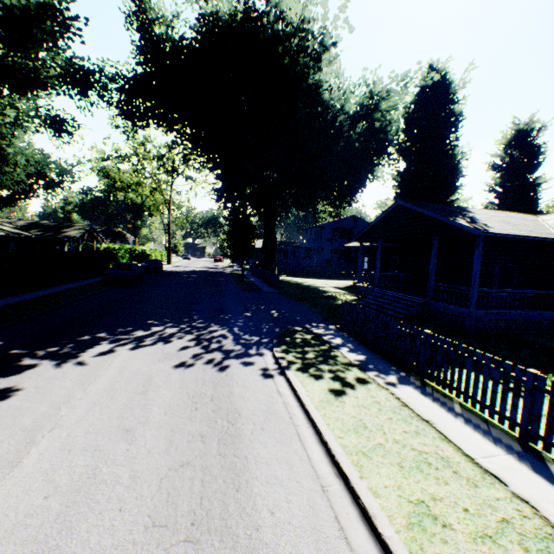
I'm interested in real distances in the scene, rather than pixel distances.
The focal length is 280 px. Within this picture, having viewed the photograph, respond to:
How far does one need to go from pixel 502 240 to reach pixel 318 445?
51.5 ft

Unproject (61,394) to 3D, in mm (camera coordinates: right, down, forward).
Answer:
(-4364, 2370, 5598)

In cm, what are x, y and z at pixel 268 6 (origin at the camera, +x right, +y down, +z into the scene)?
(-68, -2234, 2288)

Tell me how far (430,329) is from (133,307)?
565 inches

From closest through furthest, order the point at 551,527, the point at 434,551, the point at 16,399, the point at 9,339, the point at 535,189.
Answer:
the point at 434,551 → the point at 551,527 → the point at 16,399 → the point at 9,339 → the point at 535,189

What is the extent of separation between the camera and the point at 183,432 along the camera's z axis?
4.66 metres

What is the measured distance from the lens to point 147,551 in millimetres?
2803

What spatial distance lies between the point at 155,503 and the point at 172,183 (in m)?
50.4

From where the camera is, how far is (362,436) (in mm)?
4656

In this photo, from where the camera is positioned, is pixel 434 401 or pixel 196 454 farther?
pixel 434 401

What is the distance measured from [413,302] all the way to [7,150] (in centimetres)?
5003

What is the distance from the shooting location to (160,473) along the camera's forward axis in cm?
379

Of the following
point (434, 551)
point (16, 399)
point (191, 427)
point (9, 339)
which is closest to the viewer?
point (434, 551)

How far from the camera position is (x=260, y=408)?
5.54 meters

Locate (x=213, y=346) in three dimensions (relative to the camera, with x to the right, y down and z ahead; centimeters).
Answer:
(-203, 223, 885)

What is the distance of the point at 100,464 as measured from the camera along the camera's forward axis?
12.7 feet

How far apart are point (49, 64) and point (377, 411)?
3368 cm

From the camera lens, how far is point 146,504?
10.9 ft

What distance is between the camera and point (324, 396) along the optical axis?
5.94m

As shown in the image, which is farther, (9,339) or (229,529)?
(9,339)

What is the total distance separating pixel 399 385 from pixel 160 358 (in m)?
6.26

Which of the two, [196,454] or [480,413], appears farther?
[480,413]

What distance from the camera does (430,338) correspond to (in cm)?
707
